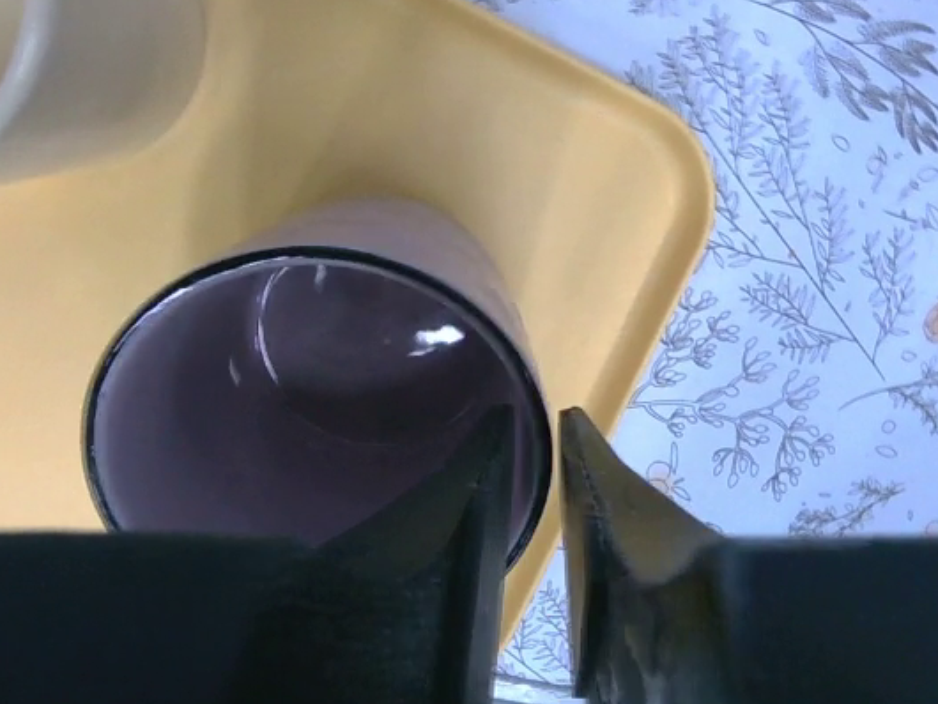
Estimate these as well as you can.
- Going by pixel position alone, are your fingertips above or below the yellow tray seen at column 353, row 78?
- below
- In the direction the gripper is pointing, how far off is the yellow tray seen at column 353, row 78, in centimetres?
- 10.2 cm
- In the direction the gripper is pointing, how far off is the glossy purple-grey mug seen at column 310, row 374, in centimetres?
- 3.9 cm
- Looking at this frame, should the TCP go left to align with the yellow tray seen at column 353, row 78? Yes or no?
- yes
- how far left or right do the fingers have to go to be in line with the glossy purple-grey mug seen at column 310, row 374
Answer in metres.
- 0.065 m to the left
